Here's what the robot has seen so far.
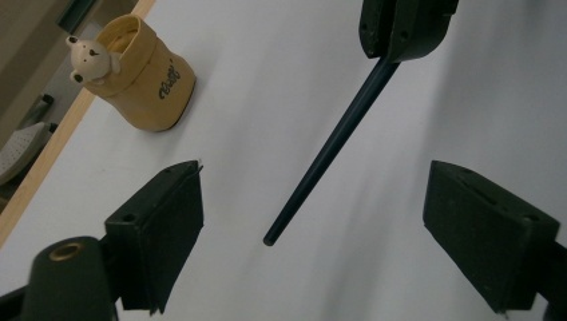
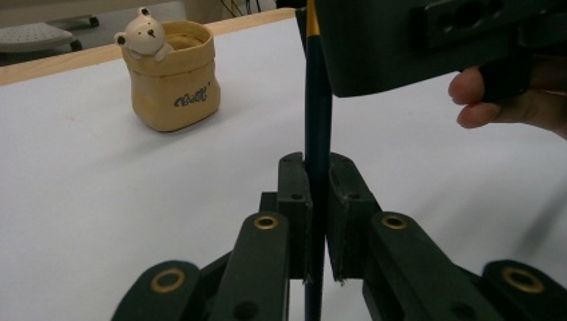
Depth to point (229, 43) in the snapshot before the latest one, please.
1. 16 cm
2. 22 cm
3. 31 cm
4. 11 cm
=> 3.
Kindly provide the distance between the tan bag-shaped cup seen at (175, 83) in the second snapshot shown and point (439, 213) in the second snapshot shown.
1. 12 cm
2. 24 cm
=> 2.
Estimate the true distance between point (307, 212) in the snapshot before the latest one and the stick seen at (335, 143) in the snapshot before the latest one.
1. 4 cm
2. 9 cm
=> 2.
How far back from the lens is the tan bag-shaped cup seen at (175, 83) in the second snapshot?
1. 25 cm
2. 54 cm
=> 1.
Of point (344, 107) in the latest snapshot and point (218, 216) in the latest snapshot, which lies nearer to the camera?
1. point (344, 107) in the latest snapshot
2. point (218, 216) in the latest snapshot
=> 2.
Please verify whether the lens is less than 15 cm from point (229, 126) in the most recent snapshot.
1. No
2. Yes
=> 1.
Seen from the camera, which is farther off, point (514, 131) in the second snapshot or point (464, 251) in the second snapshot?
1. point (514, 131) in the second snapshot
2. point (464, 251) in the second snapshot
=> 1.
